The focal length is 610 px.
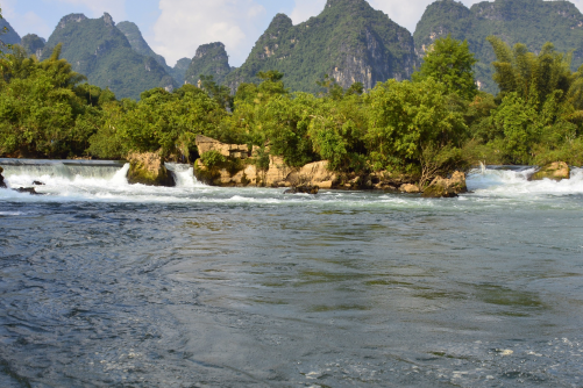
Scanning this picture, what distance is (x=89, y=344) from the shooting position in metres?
5.12

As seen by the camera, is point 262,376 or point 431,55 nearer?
point 262,376

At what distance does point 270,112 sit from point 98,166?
8.79 metres

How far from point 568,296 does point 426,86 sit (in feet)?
67.7

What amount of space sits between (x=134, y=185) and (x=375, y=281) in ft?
72.2

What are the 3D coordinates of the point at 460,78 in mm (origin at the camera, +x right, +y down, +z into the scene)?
(13375, -9259, 48575)

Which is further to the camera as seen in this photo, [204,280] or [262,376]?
[204,280]

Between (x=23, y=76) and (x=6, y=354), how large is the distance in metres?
59.7

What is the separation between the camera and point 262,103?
3585 cm

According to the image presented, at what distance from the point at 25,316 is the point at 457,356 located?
4.04m

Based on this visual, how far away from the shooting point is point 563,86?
159 feet

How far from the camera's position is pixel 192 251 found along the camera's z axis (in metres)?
10.4

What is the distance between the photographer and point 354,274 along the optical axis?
8484 millimetres

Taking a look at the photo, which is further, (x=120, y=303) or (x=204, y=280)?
(x=204, y=280)

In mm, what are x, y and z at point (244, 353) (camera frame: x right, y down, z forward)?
(-379, 1270, 4984)

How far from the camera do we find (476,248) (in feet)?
36.5

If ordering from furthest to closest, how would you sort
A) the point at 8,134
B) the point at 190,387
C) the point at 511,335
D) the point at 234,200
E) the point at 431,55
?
the point at 431,55 > the point at 8,134 > the point at 234,200 > the point at 511,335 > the point at 190,387

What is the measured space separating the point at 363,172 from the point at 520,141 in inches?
817

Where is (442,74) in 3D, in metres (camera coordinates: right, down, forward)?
(12.11, -9.63, 48.98)

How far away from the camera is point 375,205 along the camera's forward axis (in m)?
20.4

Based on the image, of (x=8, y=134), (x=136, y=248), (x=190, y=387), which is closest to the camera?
(x=190, y=387)

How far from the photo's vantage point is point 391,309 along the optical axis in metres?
6.48

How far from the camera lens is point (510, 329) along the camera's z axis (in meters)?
5.80
